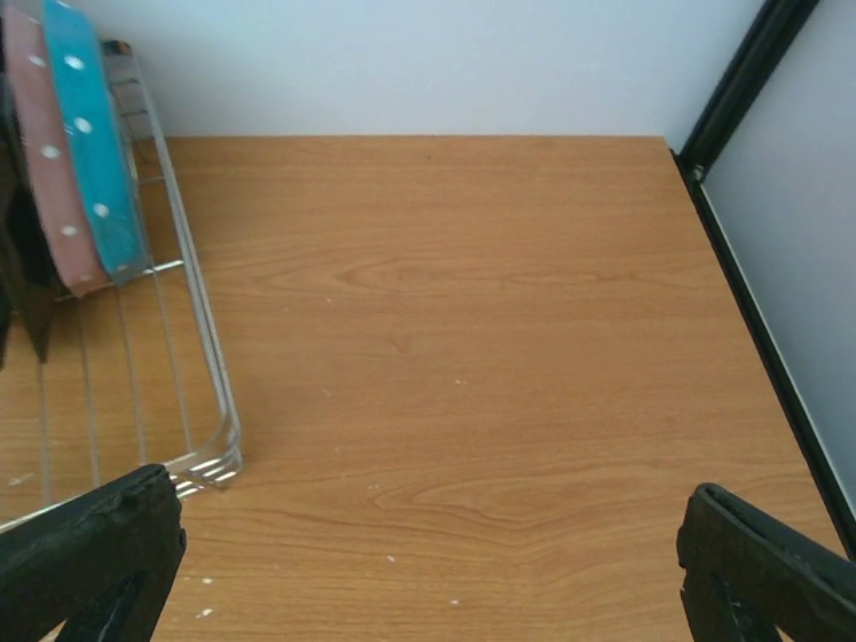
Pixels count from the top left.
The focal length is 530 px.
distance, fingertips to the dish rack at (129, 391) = 37.6 centimetres
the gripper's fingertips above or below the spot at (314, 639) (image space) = above
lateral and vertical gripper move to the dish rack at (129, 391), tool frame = 23.1 centimetres left, 15.8 centimetres down
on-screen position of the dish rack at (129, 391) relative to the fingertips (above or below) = above
